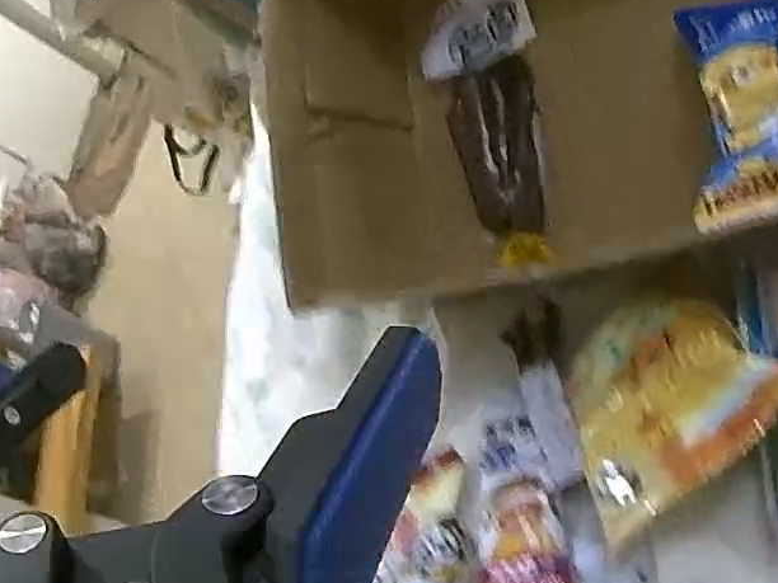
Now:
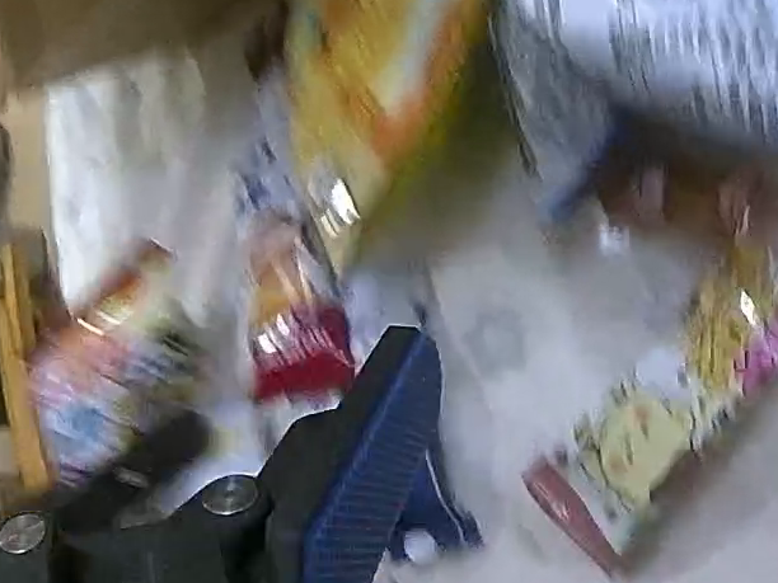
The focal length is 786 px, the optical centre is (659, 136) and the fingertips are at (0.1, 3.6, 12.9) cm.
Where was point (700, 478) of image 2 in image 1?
out of view
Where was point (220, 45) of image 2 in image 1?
[470, 316]
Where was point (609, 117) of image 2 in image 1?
out of view
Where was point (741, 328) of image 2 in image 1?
out of view
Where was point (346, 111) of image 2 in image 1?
[644, 430]
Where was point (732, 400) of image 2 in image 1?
out of view
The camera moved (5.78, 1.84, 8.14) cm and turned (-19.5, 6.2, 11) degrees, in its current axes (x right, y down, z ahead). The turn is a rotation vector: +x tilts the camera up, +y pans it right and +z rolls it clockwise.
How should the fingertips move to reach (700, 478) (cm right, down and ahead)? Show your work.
Match in image 1: out of view, so can't triangulate
Depth ≈ 18.1 cm
Right of the camera ≈ 1.0 cm
Down from the camera ≈ 8.5 cm
From the fingertips = (right, down, depth) - fingertips = (1.0, 8.5, 18.1) - (0.1, 3.6, 12.9) = (0.9, 4.9, 5.2) cm
Between the fingers? no
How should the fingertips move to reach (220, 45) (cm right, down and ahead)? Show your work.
Match in image 1: (470, 316)
Lens distortion: too large to triangulate
Depth ≈ 29.1 cm
Right of the camera ≈ -18.4 cm
Down from the camera ≈ -3.8 cm
From the fingertips = (right, down, depth) - fingertips = (-18.4, -3.8, 29.1) - (0.1, 3.6, 12.9) = (-18.5, -7.4, 16.2) cm
Between the fingers? no
